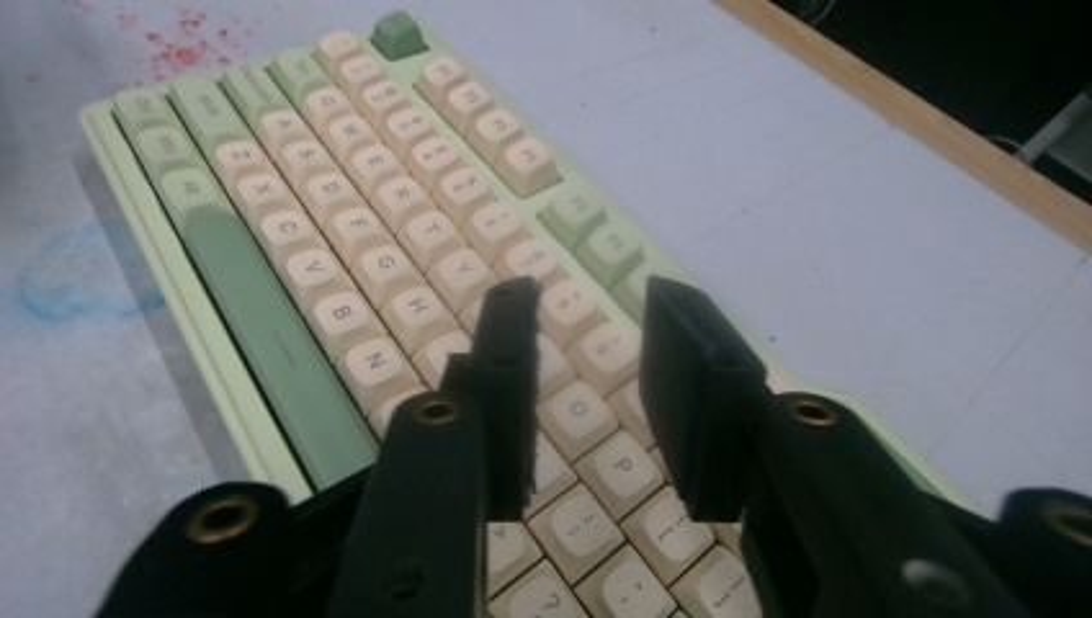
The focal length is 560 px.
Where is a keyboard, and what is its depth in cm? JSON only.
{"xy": [338, 186], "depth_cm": 18.7}
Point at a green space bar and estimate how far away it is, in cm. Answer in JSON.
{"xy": [330, 441], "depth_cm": 13.8}
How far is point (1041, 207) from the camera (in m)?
0.33
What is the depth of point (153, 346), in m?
0.17
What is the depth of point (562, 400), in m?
0.15
